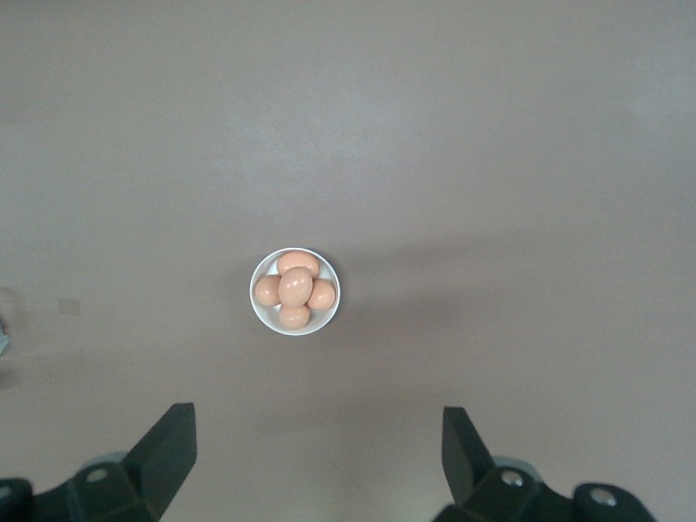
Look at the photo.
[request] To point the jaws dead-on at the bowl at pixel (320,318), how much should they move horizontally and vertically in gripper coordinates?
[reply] Left by 0.027m, down by 0.062m
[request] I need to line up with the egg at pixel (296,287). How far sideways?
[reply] Left by 0.056m
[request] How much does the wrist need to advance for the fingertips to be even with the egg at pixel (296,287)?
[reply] Around 0.380m
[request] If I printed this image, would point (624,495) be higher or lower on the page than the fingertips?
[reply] Lower
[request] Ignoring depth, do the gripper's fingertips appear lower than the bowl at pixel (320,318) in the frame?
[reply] Yes
